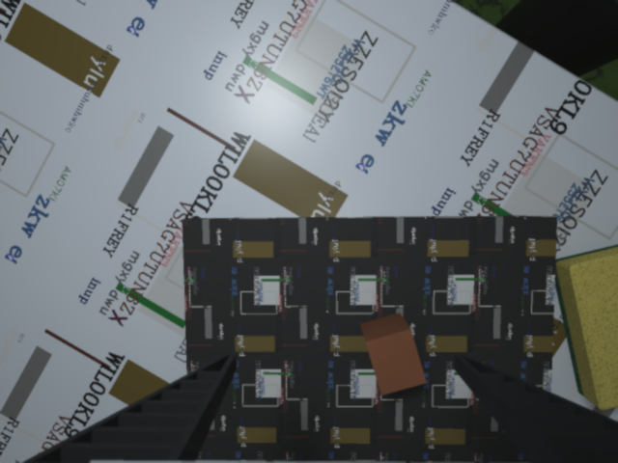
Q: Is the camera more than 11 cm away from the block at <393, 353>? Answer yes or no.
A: Yes.
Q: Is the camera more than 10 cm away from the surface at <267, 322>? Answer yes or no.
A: Yes.
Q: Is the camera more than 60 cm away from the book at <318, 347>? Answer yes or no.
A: No.
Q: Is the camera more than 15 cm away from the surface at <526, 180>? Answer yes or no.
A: Yes.
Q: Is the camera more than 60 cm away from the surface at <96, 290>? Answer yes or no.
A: No.
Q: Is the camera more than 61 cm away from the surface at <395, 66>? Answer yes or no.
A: No.
